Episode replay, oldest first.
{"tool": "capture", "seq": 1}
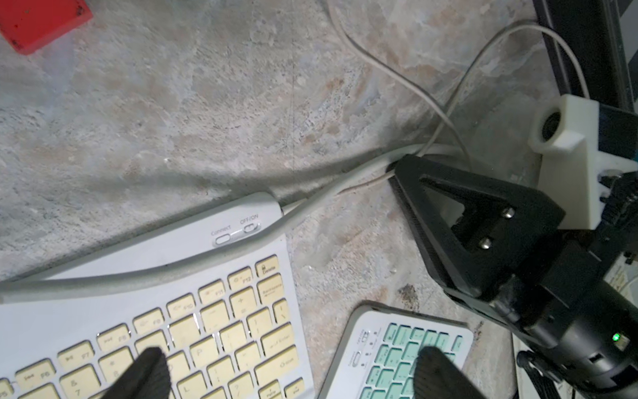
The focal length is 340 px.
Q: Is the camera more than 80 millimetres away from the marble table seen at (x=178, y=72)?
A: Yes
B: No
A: A: Yes
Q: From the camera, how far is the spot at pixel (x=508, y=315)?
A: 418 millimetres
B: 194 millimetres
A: B: 194 millimetres
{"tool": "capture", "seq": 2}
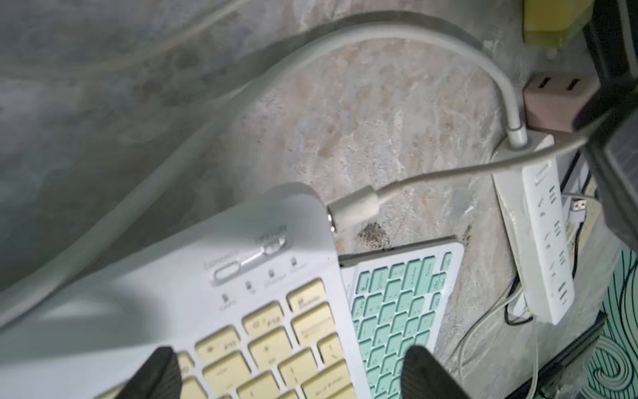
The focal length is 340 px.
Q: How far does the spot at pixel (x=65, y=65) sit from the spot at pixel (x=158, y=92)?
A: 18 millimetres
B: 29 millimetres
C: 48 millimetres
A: B: 29 millimetres
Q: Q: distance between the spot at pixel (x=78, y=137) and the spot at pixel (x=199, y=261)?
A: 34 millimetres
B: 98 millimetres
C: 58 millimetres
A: C: 58 millimetres
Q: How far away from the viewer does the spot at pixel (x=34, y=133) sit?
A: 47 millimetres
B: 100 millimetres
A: B: 100 millimetres
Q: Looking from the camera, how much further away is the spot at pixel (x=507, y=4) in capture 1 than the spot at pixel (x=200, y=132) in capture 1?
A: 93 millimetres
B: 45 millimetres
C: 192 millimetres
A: A: 93 millimetres
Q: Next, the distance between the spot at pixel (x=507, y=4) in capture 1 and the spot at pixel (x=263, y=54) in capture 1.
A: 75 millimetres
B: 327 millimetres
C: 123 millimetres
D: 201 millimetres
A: D: 201 millimetres
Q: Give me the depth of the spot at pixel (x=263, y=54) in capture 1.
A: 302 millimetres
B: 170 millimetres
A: B: 170 millimetres
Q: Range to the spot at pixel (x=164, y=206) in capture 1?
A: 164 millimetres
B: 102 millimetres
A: A: 164 millimetres
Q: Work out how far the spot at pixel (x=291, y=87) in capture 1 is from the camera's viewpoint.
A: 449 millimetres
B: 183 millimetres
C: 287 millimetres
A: B: 183 millimetres
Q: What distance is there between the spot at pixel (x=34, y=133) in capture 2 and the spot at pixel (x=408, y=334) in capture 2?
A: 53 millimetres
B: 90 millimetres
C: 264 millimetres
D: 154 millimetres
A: C: 264 millimetres
